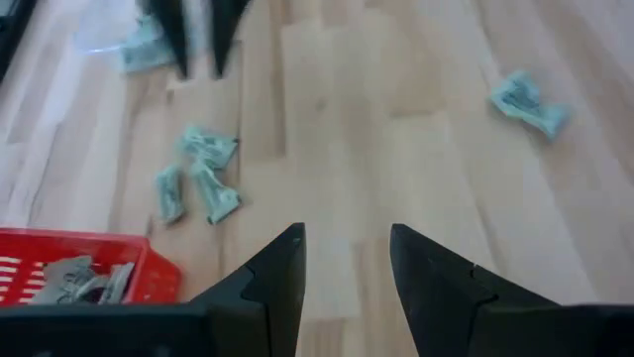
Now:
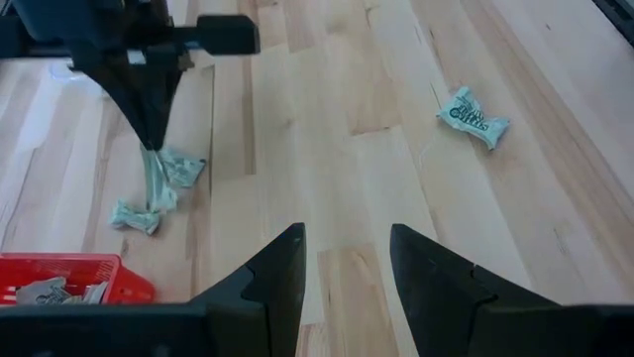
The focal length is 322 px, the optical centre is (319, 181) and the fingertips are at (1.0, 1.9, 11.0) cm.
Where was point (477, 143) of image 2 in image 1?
[533, 132]
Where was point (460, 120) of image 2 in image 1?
[513, 106]
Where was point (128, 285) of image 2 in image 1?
[154, 267]
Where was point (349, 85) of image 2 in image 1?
[388, 64]
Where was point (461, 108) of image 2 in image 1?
[515, 93]
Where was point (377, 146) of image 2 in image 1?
[419, 131]
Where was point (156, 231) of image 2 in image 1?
[184, 212]
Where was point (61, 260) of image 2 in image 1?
[87, 239]
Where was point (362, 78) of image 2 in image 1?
[402, 57]
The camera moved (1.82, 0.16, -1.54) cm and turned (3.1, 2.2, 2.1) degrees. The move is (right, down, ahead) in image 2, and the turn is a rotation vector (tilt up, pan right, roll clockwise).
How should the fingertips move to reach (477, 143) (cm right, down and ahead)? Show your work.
In image 1: (533, 132)
Lens distortion: small
With the camera's turn undone = (533, 132) rotated by (-3.1, -2.2, -2.1) degrees = (513, 143)
Parallax in x = 513 − 477 = 36 px
Pixels from centre = 513 − 319 = 194 px
Depth = (focal length × move right − pixels from centre × move ahead) / parallax = (322 × 1.82 − 194 × (-1.54)) / 36 = (586.04 − (-298.76)) / 36 = 884.8 / 36 = 24.6 cm
Right of the camera = (x − centre x) × depth / focal length = (477 − 319) × 24.6 / 322 = 12.1 cm
Down from the camera = (y − centre y) × depth / focal length = (143 − 181) × 24.6 / 322 = -2.9 cm
From the fingertips = (right, down, depth) − fingertips = (12.1, -2.9, 24.6) − (1.0, 1.9, 11.0) = (11.1, -4.8, 13.6) cm
Would the fingertips close on that exact spot? no
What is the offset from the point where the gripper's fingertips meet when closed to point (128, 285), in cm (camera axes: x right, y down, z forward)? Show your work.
In image 1: (154, 267)
Lens distortion: small, but the point shifts too little to triangulate reliably
Estimated depth ≈ 22.1 cm
Right of the camera ≈ -13.3 cm
Down from the camera ≈ 7.2 cm
From the fingertips = (right, down, depth) − fingertips = (-13.3, 7.2, 22.1) − (1.0, 1.9, 11.0) = (-14.3, 5.3, 11.1) cm
Would the fingertips close on that exact spot? no
